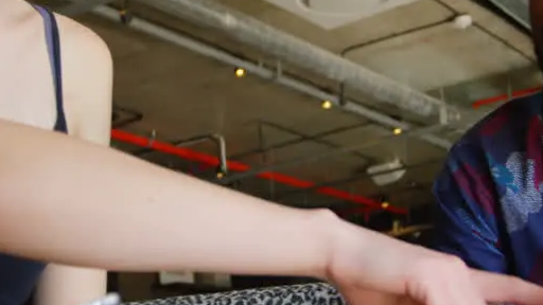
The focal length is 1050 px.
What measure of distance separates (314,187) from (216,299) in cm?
1069

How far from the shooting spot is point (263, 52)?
286 inches

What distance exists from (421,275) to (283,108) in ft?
27.3

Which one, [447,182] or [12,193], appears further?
[447,182]

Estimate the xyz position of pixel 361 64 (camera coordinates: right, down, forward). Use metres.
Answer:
(0.67, -0.66, 7.87)

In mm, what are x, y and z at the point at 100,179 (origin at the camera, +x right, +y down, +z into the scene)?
(-102, 16, 629)

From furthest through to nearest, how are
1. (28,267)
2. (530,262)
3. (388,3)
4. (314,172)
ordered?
(314,172), (388,3), (530,262), (28,267)

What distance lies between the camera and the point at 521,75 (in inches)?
333

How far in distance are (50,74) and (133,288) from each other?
11.8 metres

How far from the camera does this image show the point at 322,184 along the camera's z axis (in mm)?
12290

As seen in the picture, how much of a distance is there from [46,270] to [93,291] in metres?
0.06

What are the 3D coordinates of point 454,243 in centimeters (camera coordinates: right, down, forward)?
(25, 13, 146)

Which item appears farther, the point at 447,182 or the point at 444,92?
the point at 444,92

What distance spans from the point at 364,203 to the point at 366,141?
126 inches

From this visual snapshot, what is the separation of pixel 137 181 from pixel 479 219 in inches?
35.6

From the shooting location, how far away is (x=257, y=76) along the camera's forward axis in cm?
781

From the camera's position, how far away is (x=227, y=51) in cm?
737

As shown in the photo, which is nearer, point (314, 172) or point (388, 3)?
point (388, 3)

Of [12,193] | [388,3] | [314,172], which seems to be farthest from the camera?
[314,172]

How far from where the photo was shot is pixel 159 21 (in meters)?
6.85

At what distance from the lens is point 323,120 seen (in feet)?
30.9

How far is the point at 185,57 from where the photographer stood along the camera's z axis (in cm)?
744

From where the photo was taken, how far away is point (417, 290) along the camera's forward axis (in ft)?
2.22
